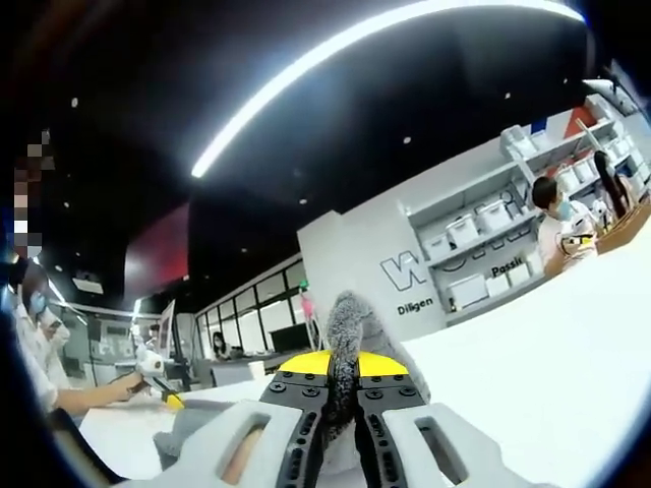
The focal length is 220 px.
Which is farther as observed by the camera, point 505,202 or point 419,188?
point 419,188

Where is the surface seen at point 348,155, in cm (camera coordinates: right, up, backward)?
(11.0, 119.8, -241.3)

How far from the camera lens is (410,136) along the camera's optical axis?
85.00 inches

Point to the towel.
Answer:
(349, 317)

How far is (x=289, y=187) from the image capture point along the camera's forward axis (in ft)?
8.767

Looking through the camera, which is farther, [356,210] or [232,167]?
[356,210]

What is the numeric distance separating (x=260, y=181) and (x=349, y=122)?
50.03 inches

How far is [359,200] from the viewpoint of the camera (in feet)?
10.783

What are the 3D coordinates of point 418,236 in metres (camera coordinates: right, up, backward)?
(1.004, 0.221, -2.596)

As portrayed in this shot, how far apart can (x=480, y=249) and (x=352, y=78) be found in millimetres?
2354

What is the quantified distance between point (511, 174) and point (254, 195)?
3.242 metres

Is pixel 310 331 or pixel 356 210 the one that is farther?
pixel 356 210

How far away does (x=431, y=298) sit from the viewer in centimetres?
246.3

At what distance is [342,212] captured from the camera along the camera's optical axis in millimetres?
3439

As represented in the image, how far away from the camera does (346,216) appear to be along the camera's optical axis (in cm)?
328.3

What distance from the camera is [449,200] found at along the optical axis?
2.072 metres

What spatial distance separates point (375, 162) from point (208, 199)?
2268mm

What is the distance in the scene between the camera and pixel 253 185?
96.46 inches
